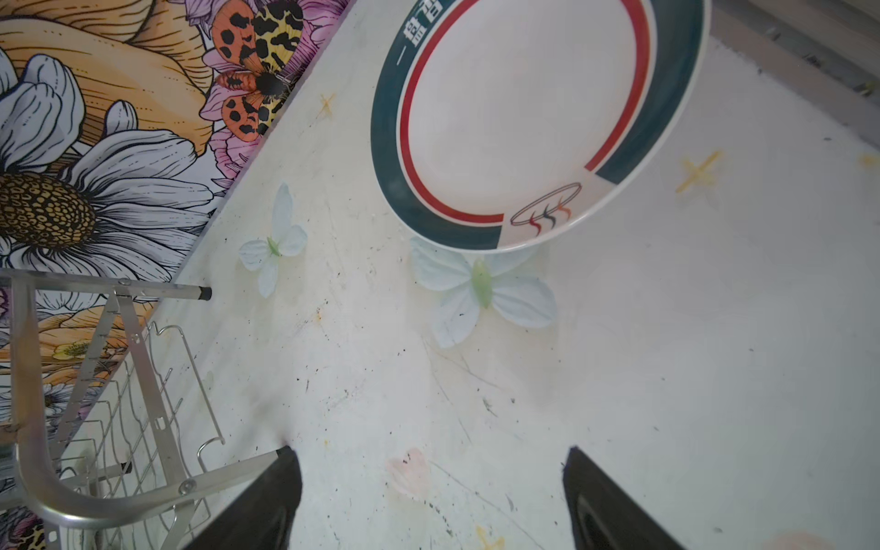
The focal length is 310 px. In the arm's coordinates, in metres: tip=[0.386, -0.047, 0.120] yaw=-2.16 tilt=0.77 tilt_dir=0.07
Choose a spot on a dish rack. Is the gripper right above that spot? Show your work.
Dish rack: at (148, 505)
Where the gripper would land: (525, 396)
Gap right in the picture ≈ -0.220 m
Gap up in the picture ≈ -0.071 m
Picture right, in the arm's axes = (cos(yaw), sin(yaw)) = (cos(-2.16), sin(-2.16)) = (-0.556, -0.831)
Picture up, in the arm's axes = (-sin(yaw), cos(yaw)) = (0.831, -0.556)
Move = gap right × picture right + gap up × picture up = -0.220 × (-0.556, -0.831) + (-0.071) × (0.831, -0.556) = (0.063, 0.222) m
Goal = tip + move = (0.386, -0.047) + (0.063, 0.222) = (0.449, 0.175) m
Distance to move = √(0.063² + 0.222²) = 0.231 m
Lined up (within 0.02 m)? 0.231 ≥ 0.02, so no
